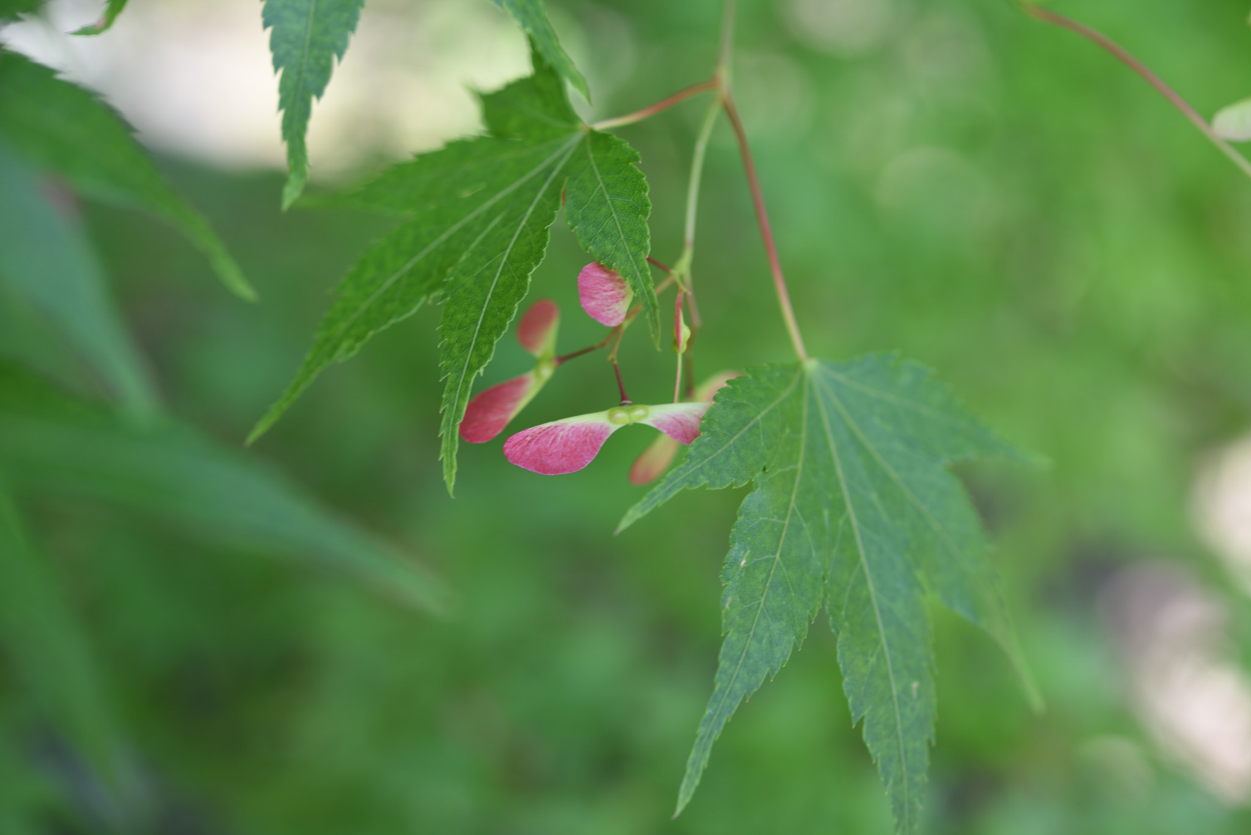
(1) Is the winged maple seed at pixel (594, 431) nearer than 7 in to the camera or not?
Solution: yes
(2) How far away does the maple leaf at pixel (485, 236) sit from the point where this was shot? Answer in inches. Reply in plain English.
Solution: Around 5.2 in.
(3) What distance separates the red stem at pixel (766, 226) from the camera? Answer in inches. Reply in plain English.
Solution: The depth is 5.5 in.
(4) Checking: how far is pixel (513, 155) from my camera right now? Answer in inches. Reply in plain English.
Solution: 5.7 in from the camera.
